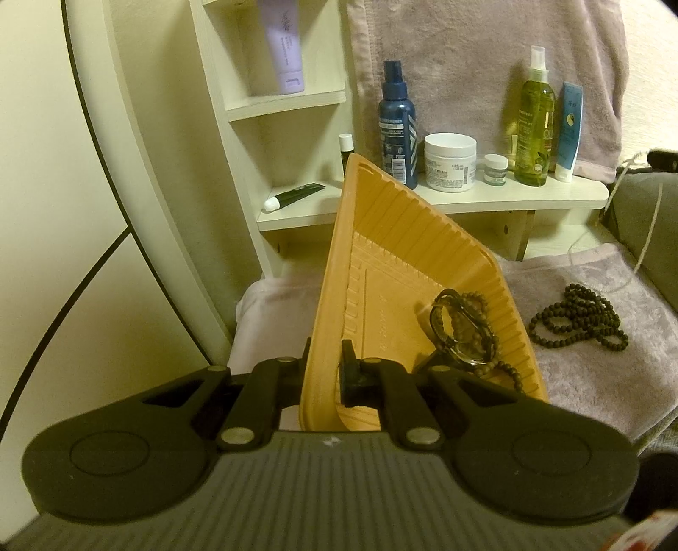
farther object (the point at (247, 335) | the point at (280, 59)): point at (247, 335)
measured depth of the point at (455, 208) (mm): 319
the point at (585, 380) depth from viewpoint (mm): 217
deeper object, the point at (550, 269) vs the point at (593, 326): point at (550, 269)
